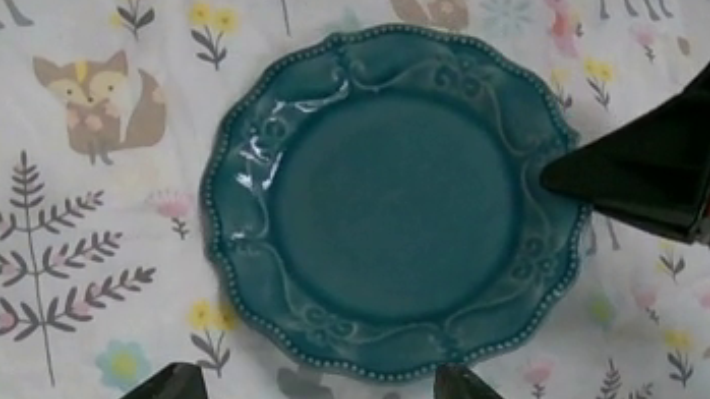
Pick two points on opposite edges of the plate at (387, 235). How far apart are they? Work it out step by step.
Actual size: about 20.1 cm
Edge pixels: (369, 30), (418, 377)
Size in pixels = sqrt((418 - 369)^2 + (377 - 30)^2) = 350 px
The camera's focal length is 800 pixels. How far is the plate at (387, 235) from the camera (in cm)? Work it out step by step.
Distance from the camera = focal length * actual size / size in pixels = 800 * 20.1 / 350 = 45.9 cm
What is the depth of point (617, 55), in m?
0.565
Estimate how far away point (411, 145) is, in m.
0.468
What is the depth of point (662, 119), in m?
0.401
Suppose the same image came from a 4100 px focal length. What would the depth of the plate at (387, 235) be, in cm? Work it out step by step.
Distance from the camera = focal length * actual size / size in pixels = 4100 * 20.1 / 350 = 235.5 cm
